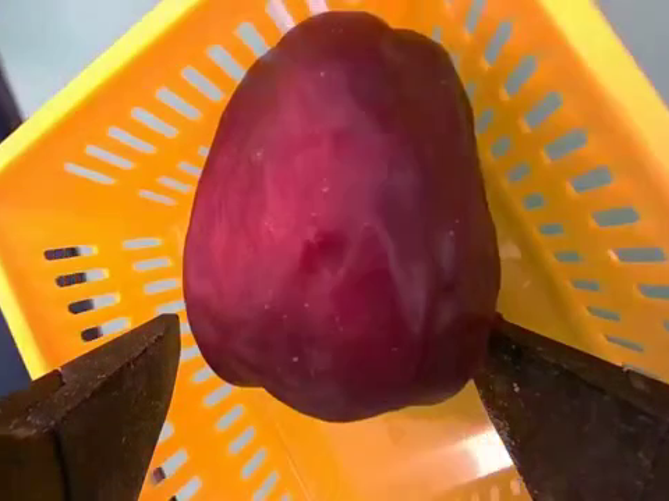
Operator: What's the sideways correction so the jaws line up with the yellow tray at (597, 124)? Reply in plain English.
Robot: The side offset from the fingertips to the yellow tray at (597, 124) works out to 3.6 cm to the right.
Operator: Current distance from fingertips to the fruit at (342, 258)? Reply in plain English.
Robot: Measured at the fingertips, my distance to the fruit at (342, 258) is 4.1 cm.
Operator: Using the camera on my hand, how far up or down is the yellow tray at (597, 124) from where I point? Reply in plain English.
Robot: Relative to where the jaws point in the wrist view, the yellow tray at (597, 124) is 5.0 cm up.
